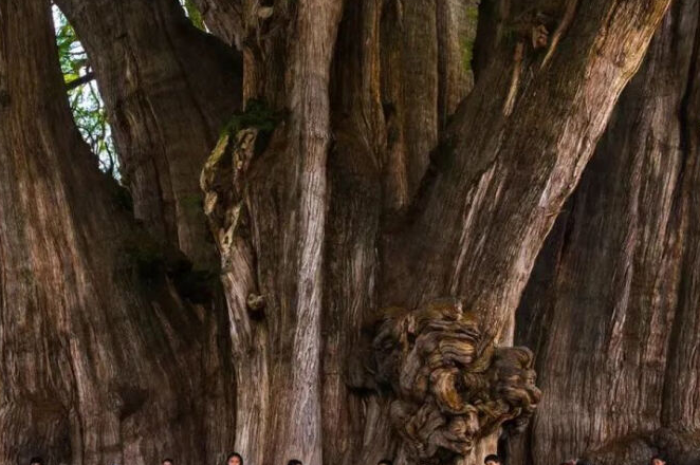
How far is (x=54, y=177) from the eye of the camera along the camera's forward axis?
793 cm

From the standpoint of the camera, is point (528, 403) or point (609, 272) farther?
point (609, 272)

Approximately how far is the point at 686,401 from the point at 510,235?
228cm

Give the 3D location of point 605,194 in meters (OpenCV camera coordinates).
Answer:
(2.27, -0.33, 8.32)

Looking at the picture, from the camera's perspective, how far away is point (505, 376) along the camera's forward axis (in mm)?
6735

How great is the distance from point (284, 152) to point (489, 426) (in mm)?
2652

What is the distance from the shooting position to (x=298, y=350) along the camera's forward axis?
702 cm

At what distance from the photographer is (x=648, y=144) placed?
8.18 meters

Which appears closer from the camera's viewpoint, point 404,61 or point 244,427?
point 244,427

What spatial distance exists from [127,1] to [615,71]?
4.96m

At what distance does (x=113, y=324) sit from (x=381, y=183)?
259cm

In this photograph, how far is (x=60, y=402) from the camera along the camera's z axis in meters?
7.73

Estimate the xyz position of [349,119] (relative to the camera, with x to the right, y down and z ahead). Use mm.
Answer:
(-5, -975, 8082)

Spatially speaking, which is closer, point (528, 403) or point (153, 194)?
point (528, 403)

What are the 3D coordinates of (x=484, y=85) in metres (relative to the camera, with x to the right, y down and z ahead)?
(1.08, -1.18, 7.49)

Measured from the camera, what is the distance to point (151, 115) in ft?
29.8

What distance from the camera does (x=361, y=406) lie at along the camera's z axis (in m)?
7.44

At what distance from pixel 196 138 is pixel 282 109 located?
1.76m

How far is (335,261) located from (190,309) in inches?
68.9

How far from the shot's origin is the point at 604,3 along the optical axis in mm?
6550

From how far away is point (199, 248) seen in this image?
865cm
